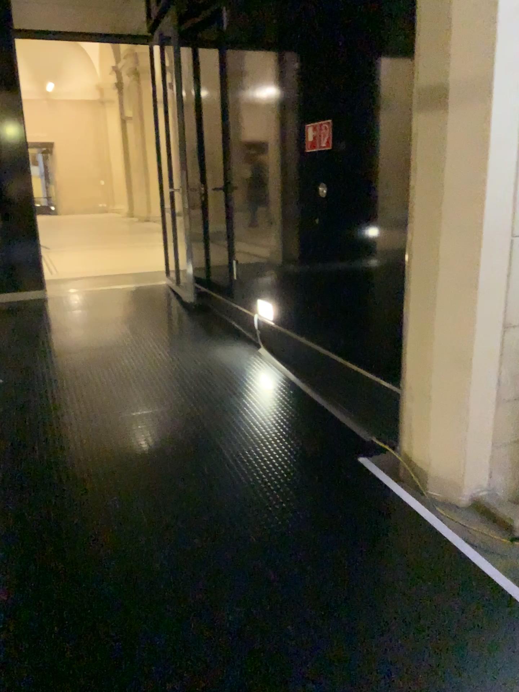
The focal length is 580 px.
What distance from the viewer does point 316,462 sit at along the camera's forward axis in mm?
2885

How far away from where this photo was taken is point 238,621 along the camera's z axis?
1.92 meters

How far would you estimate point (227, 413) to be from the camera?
3.43 metres

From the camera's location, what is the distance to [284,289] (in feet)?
13.6

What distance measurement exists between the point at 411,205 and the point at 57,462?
2.08 m

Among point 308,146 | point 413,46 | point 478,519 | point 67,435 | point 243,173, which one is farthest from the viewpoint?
point 243,173

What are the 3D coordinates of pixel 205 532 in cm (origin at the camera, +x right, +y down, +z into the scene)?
(-22, 79, 236)

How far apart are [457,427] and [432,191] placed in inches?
41.7

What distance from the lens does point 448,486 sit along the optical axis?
274 centimetres

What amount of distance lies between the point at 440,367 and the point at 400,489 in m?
0.59

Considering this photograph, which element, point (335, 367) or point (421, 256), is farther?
point (335, 367)

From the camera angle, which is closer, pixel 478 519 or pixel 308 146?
pixel 478 519

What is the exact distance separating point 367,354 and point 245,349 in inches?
57.9

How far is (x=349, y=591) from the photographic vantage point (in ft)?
6.69

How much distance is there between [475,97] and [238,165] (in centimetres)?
260

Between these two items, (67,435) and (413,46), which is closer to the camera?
(413,46)

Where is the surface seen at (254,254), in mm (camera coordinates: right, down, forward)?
(-35, -686, 4707)

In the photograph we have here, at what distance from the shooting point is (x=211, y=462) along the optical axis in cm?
288

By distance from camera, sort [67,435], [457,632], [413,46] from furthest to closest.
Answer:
[67,435] → [413,46] → [457,632]

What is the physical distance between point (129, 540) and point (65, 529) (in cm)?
29

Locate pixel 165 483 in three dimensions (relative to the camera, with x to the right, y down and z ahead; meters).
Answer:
(-0.44, 0.68, 2.70)

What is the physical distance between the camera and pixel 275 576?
2123 mm

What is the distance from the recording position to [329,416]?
3385mm
